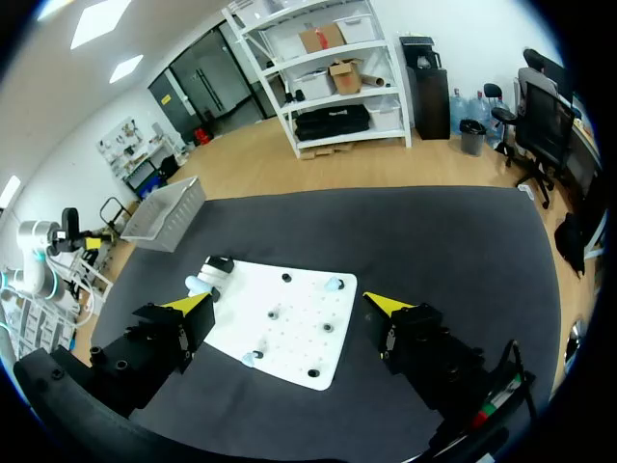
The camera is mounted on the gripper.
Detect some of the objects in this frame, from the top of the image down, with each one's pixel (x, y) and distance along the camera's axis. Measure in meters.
cardboard box: [347, 78], 1.192 m
white plastic storage bin: [317, 84], 1.358 m
white metal shelf: [367, 91], 1.271 m
white plastic storage bin: [385, 113], 1.422 m
white metal shelf: [371, 133], 1.589 m
white plastic storage bin: [183, 219], 0.515 m
light blue plastic piece: [194, 284], 0.301 m
light blue plastic piece: [334, 284], 0.264 m
white perforated board: [298, 319], 0.252 m

